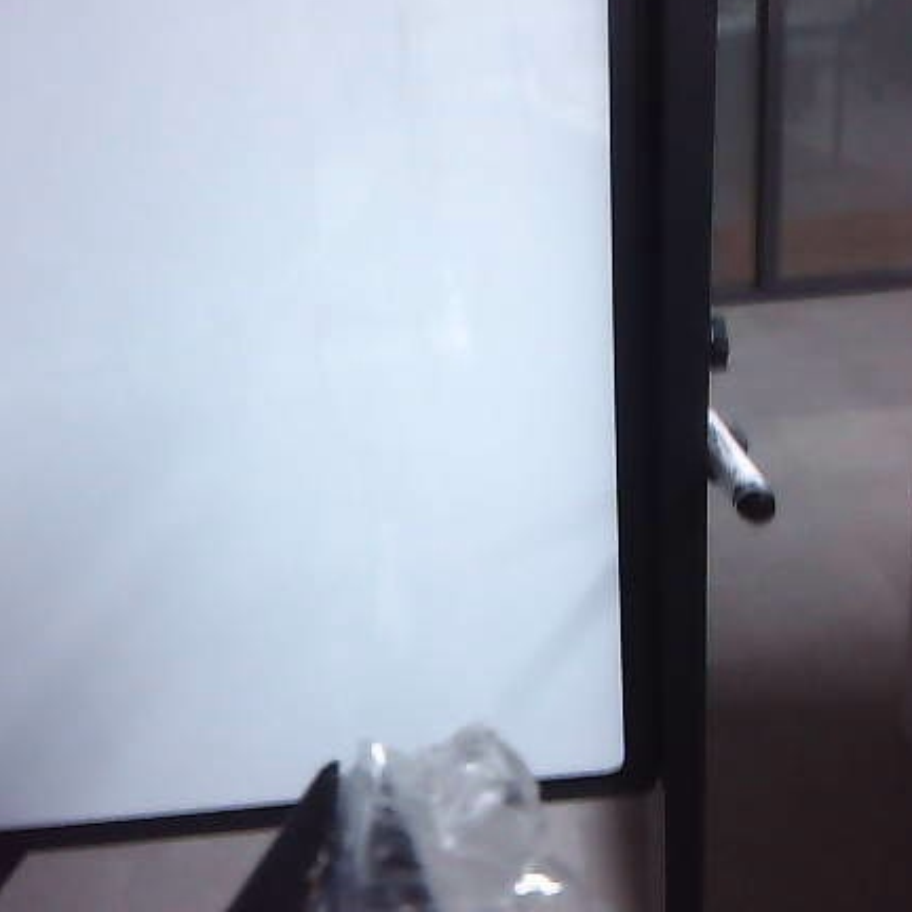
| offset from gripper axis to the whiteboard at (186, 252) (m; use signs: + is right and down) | -0.10, 0.07 |
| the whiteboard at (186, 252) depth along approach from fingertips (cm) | 30 |
